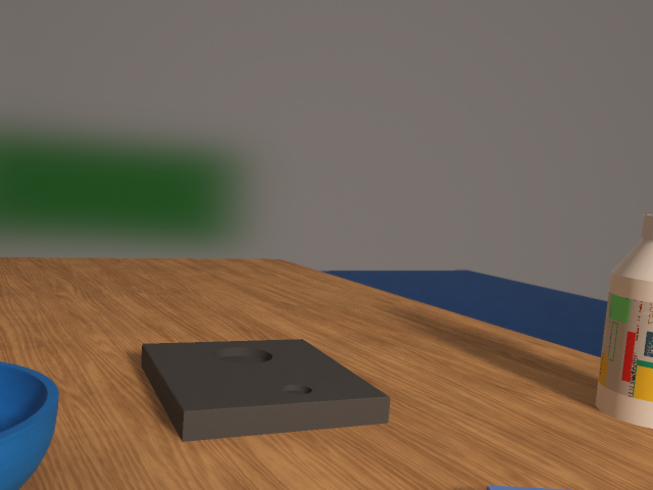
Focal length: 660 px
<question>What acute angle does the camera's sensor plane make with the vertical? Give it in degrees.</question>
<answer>6 degrees</answer>
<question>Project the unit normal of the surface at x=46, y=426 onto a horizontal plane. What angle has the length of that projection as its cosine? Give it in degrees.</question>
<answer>3 degrees</answer>
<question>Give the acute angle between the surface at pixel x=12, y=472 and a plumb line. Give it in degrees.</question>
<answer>15 degrees</answer>
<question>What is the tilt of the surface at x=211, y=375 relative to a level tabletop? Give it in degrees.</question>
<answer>0 degrees</answer>
